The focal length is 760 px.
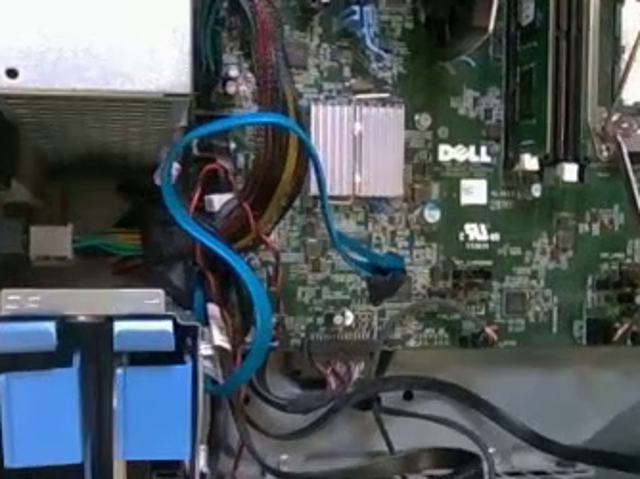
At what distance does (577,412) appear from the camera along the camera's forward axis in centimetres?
39.1

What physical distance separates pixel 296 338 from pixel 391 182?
0.267 ft

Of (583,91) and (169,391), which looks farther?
(583,91)

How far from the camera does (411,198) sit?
0.36 metres

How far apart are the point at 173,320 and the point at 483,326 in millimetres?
190

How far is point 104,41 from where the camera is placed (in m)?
0.19

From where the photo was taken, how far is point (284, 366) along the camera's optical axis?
34.6 centimetres

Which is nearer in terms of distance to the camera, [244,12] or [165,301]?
[165,301]

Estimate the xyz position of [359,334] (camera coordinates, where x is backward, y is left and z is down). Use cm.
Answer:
(-35.0, -1.7, 4.3)

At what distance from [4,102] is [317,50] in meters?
0.18

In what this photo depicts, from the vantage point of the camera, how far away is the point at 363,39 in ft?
1.15

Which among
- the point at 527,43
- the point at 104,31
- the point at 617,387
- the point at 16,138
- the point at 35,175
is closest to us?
the point at 104,31

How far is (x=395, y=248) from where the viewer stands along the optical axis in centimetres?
35.7

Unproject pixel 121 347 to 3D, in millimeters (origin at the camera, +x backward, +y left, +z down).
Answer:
(-191, 51, 28)

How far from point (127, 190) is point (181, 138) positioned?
3.34 inches

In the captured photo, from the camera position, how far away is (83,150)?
0.27 m

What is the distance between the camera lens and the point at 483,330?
1.160ft

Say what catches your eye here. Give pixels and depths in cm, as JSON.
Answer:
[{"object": "disk", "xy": [154, 414], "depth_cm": 19.6}]
